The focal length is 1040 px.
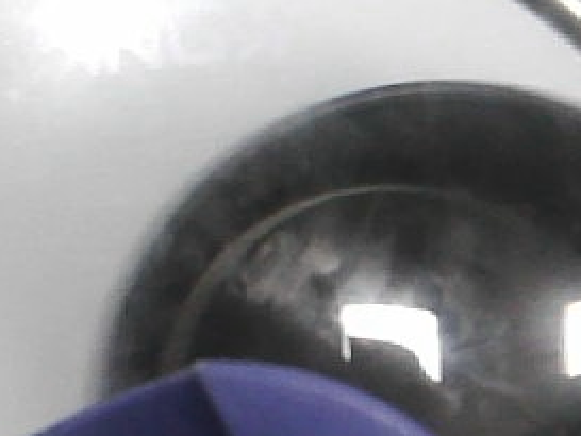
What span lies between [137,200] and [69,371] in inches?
2.33

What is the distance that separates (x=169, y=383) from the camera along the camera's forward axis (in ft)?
0.27

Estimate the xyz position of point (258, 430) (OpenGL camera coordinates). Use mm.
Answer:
(-3, -17, -82)

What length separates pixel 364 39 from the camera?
0.34m

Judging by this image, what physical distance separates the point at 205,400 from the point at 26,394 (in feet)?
0.86

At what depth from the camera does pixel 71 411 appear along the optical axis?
328 millimetres

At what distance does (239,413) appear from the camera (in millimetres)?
82

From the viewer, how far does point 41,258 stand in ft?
1.09

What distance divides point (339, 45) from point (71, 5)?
0.09m

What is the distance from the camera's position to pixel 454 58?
346 millimetres

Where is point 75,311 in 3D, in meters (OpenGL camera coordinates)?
(-0.069, -0.030, -0.332)

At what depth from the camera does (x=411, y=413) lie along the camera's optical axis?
0.27 m

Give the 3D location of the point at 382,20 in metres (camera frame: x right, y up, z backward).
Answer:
(0.029, 0.064, -0.346)

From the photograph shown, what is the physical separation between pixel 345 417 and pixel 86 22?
10.98 inches

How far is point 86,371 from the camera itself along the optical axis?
33.0 cm

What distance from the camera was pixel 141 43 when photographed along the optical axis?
34.3 centimetres
